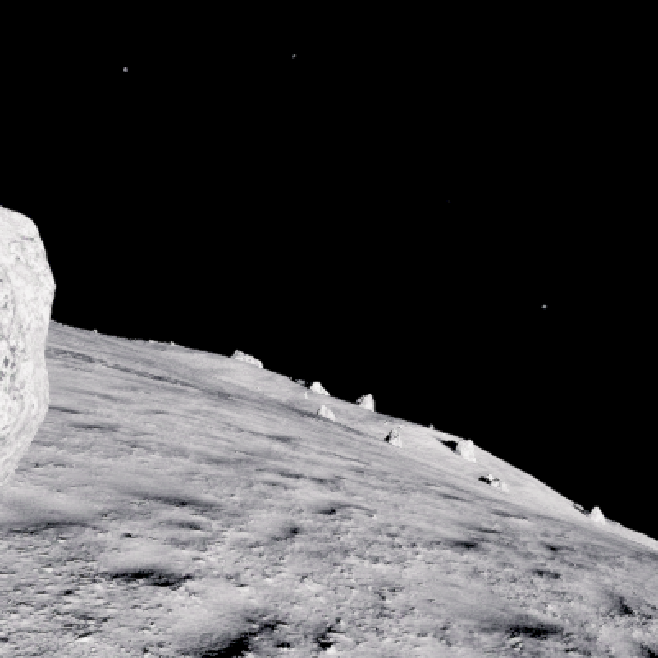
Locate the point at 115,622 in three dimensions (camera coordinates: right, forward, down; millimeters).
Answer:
(-1455, 3433, 2018)

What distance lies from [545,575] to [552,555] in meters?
1.74

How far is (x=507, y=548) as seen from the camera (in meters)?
8.55

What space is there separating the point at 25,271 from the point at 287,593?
415 centimetres

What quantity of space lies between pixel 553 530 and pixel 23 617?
446 inches

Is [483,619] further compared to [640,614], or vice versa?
[640,614]

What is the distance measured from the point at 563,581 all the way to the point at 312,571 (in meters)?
4.28

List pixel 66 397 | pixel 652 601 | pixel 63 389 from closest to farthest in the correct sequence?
pixel 652 601, pixel 66 397, pixel 63 389

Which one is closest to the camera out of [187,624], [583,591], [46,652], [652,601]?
[46,652]

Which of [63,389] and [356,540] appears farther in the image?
[63,389]

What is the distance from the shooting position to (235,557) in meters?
5.04

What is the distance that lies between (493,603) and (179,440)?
19.3 feet

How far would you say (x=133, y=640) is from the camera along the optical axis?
10.8 ft

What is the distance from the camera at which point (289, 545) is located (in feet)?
18.9

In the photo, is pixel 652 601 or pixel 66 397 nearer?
pixel 652 601

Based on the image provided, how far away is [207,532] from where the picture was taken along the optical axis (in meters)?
5.44

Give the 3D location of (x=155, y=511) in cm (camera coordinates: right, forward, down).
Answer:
(-190, 559, 202)

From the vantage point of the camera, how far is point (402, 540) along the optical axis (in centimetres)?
721

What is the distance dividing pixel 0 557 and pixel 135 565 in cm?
101

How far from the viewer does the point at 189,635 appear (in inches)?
139

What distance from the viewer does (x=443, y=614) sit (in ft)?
16.9

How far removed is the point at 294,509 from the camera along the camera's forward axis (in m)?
7.17

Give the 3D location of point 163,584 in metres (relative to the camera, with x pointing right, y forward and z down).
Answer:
(-1.35, 4.11, 2.10)
